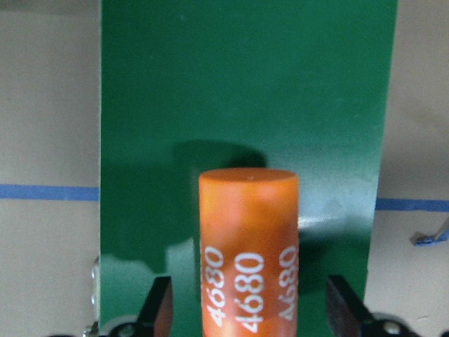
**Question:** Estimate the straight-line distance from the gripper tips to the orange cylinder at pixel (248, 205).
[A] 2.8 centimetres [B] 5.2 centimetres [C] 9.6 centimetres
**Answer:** B

